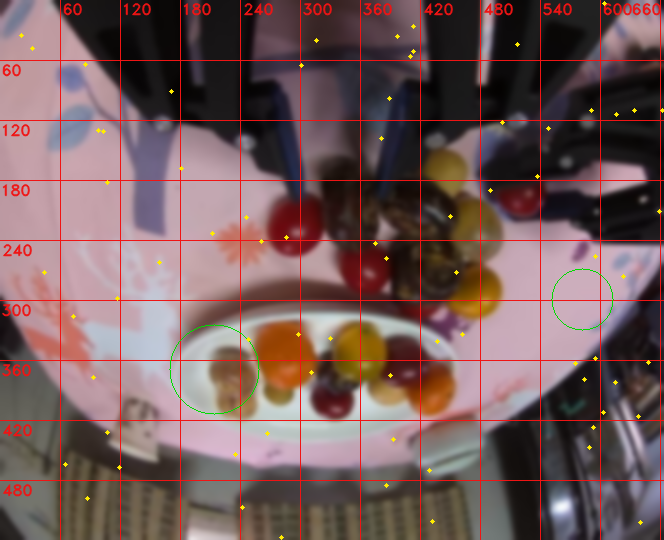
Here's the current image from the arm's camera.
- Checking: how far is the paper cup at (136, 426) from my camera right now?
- 24.3 centimetres
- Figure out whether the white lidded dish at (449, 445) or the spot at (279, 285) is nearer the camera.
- the spot at (279, 285)
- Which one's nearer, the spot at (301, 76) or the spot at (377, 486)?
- the spot at (301, 76)
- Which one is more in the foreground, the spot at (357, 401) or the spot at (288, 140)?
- the spot at (288, 140)
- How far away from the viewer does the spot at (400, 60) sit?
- 10.2 centimetres
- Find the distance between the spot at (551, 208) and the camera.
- 12.7 centimetres
